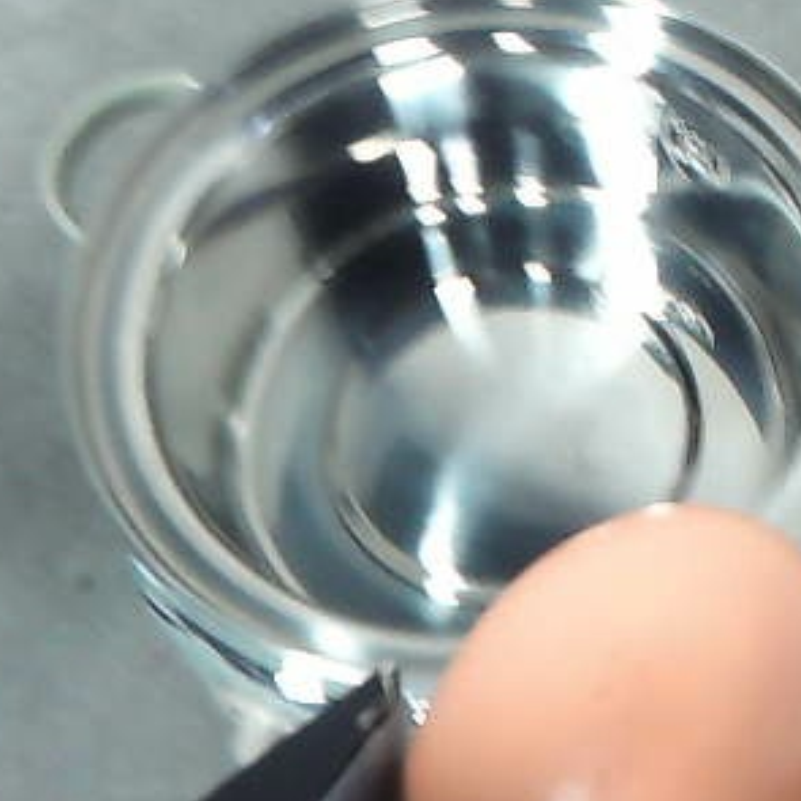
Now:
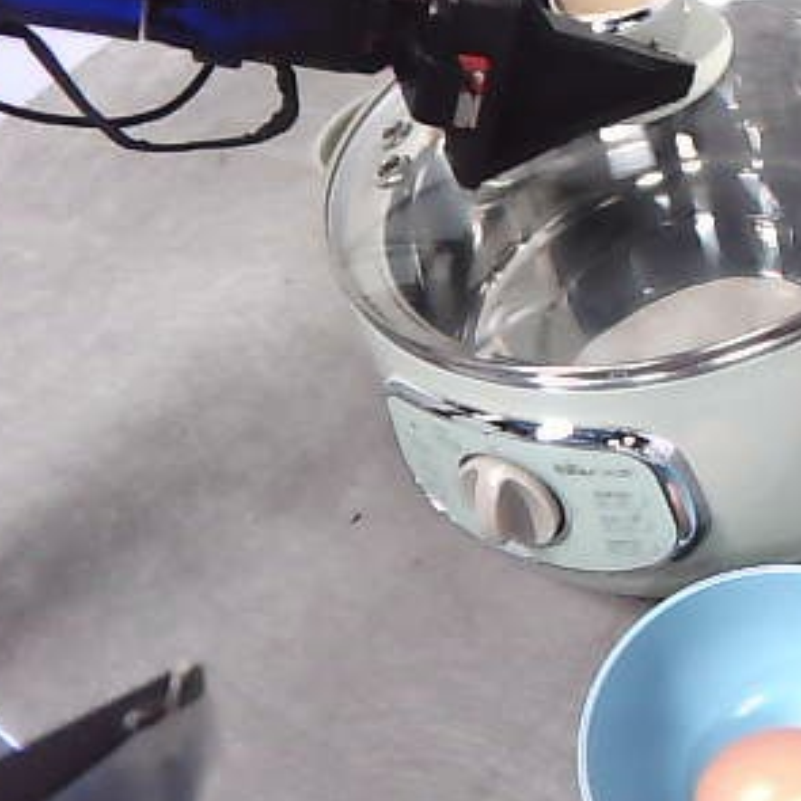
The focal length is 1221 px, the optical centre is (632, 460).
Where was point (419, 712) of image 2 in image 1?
out of view
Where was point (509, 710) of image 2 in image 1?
out of view
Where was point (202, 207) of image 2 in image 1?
out of view
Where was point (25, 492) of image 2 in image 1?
out of view
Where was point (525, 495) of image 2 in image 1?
hidden
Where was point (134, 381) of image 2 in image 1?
out of view
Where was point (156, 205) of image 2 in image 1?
out of view
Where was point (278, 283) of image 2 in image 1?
out of view
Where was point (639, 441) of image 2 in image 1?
hidden
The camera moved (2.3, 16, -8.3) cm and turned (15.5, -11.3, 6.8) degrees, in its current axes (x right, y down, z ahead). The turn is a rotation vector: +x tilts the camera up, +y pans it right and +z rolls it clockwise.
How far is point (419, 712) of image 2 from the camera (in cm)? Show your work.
In image 1: out of view, so can't triangulate
Depth ≈ 46.5 cm
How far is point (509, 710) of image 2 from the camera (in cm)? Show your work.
In image 1: out of view, so can't triangulate
Depth ≈ 45.7 cm
